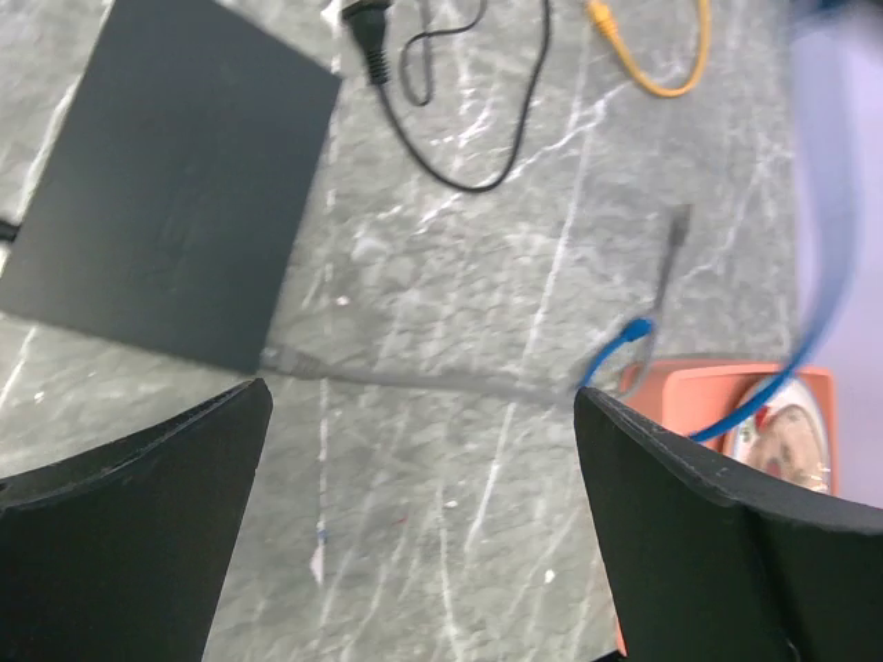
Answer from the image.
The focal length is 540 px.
**Question:** Need the left-right offset of the flat black box near (173, 181) wrt the fingertips. Answer in centimetres. Use signs: + is right.
**Answer:** -10.8

**Question:** How far does the TCP still need to travel forward to reach the level of the flat black box near (173, 181)? Answer in centimetres.
**Answer:** 11.1

